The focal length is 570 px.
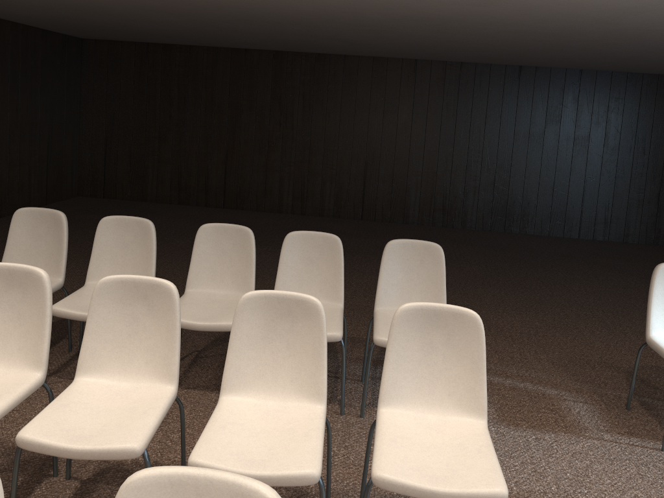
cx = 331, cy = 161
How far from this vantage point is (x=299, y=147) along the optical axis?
861cm

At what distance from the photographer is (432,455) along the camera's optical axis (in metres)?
2.04

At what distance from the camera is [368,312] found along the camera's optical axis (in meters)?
4.72

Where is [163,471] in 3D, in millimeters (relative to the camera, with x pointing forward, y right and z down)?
(1176, -348, 641)

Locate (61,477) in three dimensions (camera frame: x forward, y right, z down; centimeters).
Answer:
(245, -116, 136)

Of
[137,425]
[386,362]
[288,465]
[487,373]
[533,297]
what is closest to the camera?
[288,465]

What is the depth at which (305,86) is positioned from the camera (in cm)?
852

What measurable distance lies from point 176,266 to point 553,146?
5.61m

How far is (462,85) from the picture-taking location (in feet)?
27.3

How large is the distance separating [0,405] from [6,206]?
5902 millimetres

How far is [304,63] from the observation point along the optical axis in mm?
8490

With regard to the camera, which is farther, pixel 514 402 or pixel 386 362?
pixel 514 402

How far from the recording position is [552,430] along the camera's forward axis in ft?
10.1

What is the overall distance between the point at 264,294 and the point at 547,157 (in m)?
6.92

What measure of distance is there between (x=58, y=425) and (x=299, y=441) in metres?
0.87

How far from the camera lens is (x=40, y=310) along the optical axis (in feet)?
7.94

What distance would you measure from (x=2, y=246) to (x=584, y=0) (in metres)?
5.85

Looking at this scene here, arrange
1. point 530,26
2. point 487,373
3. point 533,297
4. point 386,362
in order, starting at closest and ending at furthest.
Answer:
point 386,362
point 487,373
point 530,26
point 533,297

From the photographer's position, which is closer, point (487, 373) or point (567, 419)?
point (567, 419)

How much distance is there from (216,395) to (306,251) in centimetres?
96

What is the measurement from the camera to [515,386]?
358cm

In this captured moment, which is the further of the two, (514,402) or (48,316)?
(514,402)

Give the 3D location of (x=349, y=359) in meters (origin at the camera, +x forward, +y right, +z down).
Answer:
(3.80, 0.11, 1.33)
